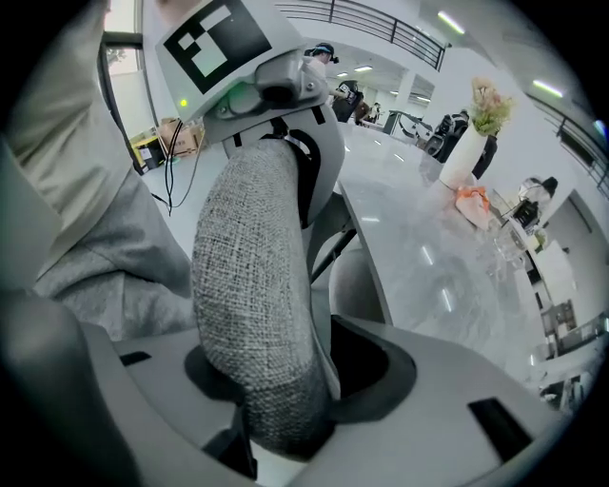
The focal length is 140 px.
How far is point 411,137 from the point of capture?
2475mm

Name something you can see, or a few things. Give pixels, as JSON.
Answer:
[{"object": "grey trousers", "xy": [105, 257]}, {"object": "table", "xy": [428, 257]}]
